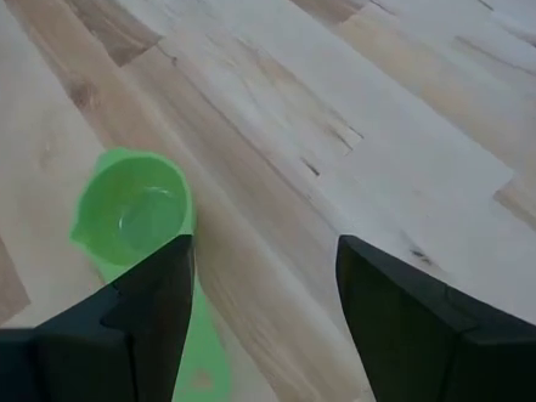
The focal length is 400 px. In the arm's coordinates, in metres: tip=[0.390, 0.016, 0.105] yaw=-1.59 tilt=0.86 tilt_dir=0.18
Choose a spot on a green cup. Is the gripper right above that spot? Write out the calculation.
Green cup: at (136, 208)
Going straight down, the gripper lands at: (297, 318)
Offset right in the image ≈ -0.092 m
Offset up in the image ≈ 0.065 m
Image right, in the arm's axes = (cos(yaw), sin(yaw)) = (cos(-1.59), sin(-1.59)) = (-0.019, -1.000)
Image up, in the arm's axes = (-sin(yaw), cos(yaw)) = (1.000, -0.019)
Move = offset right × image right + offset up × image up = -0.092 × (-0.019, -1.000) + 0.065 × (1.000, -0.019) = (0.067, 0.091) m
New position = tip + move = (0.390, 0.016) + (0.067, 0.091) = (0.457, 0.107) m
Length of the move = √(0.067² + 0.091²) = 0.113 m
Lined up (within 0.02 m)? 0.113 ≥ 0.02, so no
